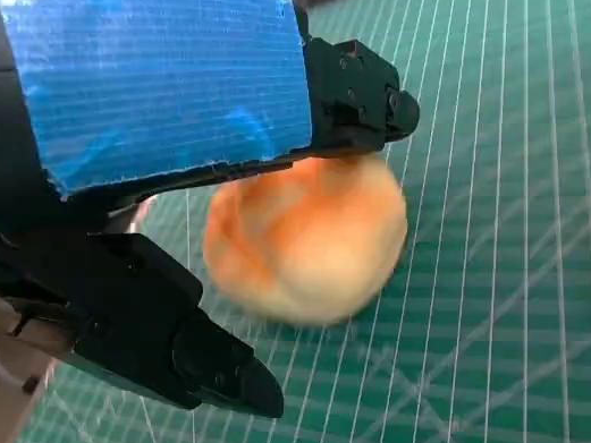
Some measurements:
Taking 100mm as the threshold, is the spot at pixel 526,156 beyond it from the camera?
yes
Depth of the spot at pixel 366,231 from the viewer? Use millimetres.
The camera is 134mm from the spot at pixel 366,231.
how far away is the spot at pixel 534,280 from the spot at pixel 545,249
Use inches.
That's roughly 0.5in.
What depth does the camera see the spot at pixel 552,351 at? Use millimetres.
About 123mm from the camera.
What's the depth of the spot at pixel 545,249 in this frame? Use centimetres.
I'd say 14.3cm.
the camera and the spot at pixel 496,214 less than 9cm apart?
no
